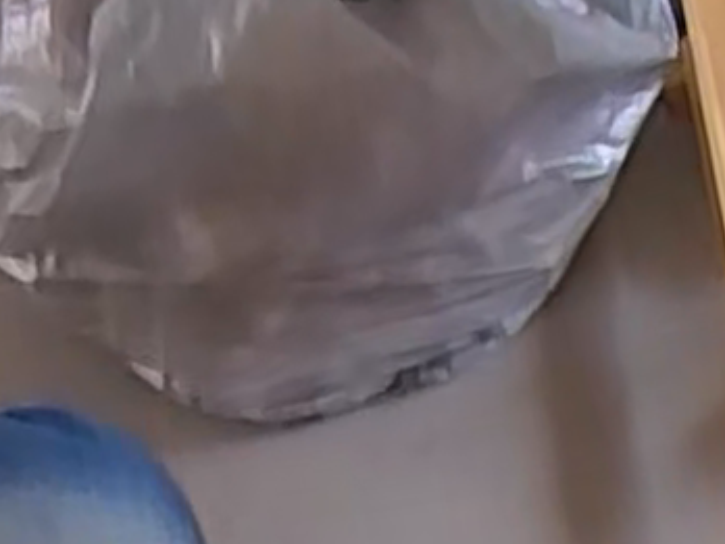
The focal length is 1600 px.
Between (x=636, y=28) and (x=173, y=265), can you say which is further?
(x=636, y=28)

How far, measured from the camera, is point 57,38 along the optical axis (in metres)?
1.10

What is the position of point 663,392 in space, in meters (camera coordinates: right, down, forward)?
(0.201, 0.081, 1.061)

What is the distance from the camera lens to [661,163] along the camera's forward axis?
3.609 feet

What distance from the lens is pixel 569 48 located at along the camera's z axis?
1015mm

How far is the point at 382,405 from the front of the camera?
107.9 cm

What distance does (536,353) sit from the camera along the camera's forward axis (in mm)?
1082

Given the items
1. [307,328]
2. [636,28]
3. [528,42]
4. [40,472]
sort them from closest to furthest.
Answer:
[40,472] < [528,42] < [307,328] < [636,28]

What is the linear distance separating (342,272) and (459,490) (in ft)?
0.62

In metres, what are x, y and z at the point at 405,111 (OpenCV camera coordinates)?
(0.024, -0.092, 0.918)

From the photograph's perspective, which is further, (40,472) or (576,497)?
(576,497)

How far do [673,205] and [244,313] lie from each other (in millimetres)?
303

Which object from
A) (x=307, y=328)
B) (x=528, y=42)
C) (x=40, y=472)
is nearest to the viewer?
(x=40, y=472)

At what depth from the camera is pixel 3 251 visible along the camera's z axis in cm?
103.6

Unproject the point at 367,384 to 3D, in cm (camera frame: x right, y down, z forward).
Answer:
(0.4, 7.4, 106.8)

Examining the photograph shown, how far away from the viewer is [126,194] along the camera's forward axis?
0.97m

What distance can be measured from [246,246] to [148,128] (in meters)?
0.10

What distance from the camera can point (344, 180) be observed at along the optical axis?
0.94 m

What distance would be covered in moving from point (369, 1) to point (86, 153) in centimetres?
18.8

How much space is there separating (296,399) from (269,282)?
96mm

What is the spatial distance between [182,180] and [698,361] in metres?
0.36

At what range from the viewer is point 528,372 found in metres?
1.09

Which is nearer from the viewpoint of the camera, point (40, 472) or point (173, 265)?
point (40, 472)
